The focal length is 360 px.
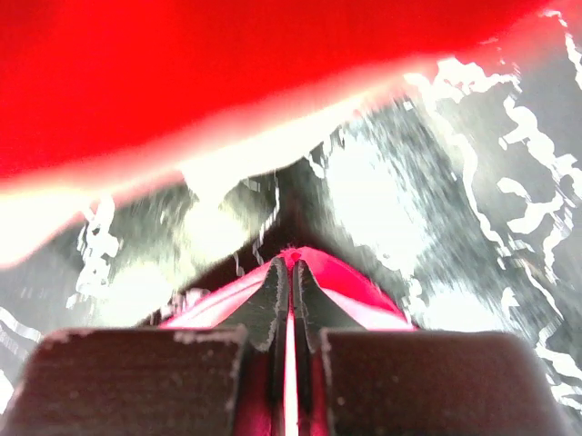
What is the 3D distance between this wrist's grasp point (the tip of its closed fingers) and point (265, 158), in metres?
0.047

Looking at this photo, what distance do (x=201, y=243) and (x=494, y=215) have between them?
5.47 inches

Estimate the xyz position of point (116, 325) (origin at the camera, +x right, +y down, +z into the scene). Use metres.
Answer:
(-0.095, 0.055, 0.188)

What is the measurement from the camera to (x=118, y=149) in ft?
0.482

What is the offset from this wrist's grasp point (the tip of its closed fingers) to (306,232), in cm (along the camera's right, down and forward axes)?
(0.7, -1.4, 1.9)

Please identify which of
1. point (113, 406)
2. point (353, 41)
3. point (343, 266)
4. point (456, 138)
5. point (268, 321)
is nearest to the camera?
point (113, 406)

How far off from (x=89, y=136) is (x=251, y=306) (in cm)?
10.5

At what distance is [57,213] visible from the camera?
160 mm

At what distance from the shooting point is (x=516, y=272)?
180 millimetres

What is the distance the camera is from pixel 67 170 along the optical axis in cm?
15.0

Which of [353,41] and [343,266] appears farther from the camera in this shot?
[343,266]

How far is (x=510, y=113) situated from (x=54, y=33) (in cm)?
18.0

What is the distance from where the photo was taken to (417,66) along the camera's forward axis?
13.8cm

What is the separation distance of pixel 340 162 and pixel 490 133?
0.065 m

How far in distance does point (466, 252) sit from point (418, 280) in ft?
0.087

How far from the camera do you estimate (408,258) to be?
17.5 centimetres

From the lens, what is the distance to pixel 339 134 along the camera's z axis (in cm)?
14.9

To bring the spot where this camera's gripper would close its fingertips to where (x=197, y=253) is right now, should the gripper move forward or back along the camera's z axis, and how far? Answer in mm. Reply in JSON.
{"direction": "forward", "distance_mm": 22}

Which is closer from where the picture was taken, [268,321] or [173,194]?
[268,321]

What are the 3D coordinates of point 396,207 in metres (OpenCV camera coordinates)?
(0.047, -0.007, 0.164)

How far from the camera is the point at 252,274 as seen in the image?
6.85 inches

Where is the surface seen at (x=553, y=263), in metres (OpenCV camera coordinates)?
(0.131, 0.021, 0.179)

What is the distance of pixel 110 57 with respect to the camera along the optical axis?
131mm

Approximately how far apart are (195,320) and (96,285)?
0.053 metres

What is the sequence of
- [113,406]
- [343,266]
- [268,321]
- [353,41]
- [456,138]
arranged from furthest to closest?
[343,266]
[456,138]
[353,41]
[268,321]
[113,406]

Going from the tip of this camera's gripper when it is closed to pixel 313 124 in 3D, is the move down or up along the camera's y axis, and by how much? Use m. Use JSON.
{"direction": "up", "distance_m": 0.059}

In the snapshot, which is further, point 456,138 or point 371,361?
point 456,138
